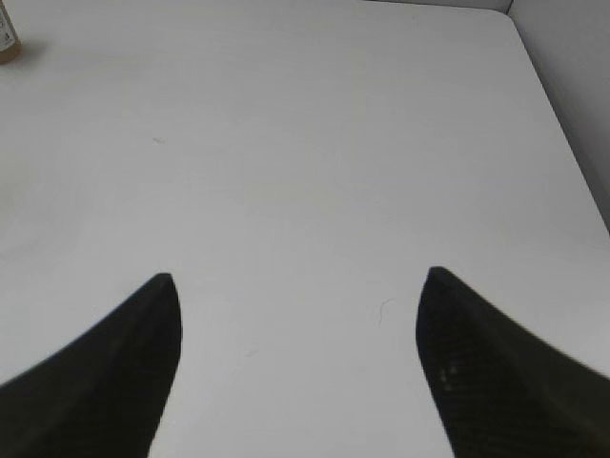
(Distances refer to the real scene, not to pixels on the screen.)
Between pixel (191, 385) and pixel (334, 391), how far is it? A rough figure will do. Reply in plain English.
The real-world distance between pixel (334, 391) and pixel (191, 385) is approximately 9cm.
Need to know the nearer one: pixel (393, 246) or pixel (157, 74). Reply in plain English.
Weighing pixel (393, 246) against pixel (157, 74) for camera distance, the nearer is pixel (393, 246).
Depth to pixel (191, 385), please. A rough figure will do. Reply in plain English.
Looking through the camera, pixel (191, 385) is about 30cm away.
Which of pixel (145, 178) and pixel (580, 393) is at the front, depth-wise? Reply in plain English.
The nearer to the camera, of pixel (145, 178) and pixel (580, 393), is pixel (580, 393).
pixel (166, 289) further from lens than pixel (334, 391)
Return a boolean.
false
